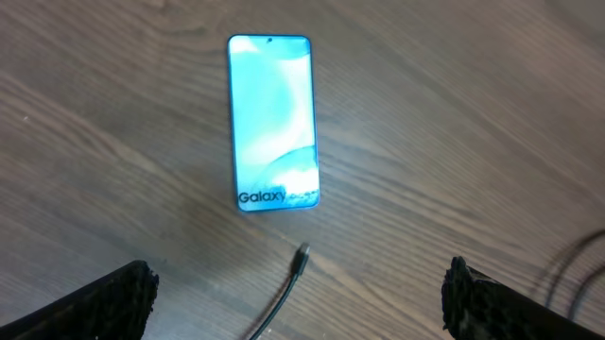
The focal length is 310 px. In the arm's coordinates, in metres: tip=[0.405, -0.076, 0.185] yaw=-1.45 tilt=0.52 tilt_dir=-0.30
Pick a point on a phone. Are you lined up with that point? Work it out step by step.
Phone: at (276, 165)
Where the gripper would land: (254, 210)
Error right in the image ≈ 0.020 m
Error up in the image ≈ 0.041 m
Image right, in the arm's axes = (cos(yaw), sin(yaw)) = (cos(-1.45), sin(-1.45)) = (0.121, -0.993)
Image up, in the arm's axes = (-sin(yaw), cos(yaw)) = (0.993, 0.121)
Move = error right × image right + error up × image up = 0.020 × (0.121, -0.993) + 0.041 × (0.993, 0.121) = (0.043, -0.015) m
Target = tip + move = (0.405, -0.076) + (0.043, -0.015) = (0.448, -0.091) m
Distance to move = √(0.043² + (-0.015)²) = 0.046 m
Lined up (within 0.02 m)? 0.046 ≥ 0.02, so no
